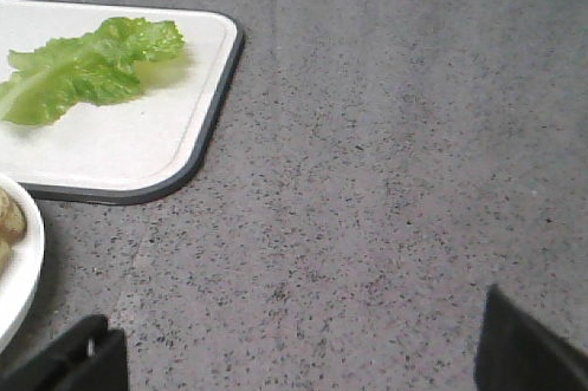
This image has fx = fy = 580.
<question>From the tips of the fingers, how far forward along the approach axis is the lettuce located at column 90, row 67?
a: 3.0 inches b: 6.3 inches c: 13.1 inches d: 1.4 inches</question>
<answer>c: 13.1 inches</answer>
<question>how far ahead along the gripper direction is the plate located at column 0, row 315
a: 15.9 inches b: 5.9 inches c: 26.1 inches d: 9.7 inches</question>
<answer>b: 5.9 inches</answer>
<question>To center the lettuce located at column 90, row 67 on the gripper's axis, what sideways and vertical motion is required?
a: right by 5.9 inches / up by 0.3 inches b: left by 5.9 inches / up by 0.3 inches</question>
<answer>b: left by 5.9 inches / up by 0.3 inches</answer>
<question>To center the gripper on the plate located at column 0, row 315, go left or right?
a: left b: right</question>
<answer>a: left</answer>
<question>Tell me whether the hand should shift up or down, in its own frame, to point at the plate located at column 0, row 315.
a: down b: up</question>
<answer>a: down</answer>
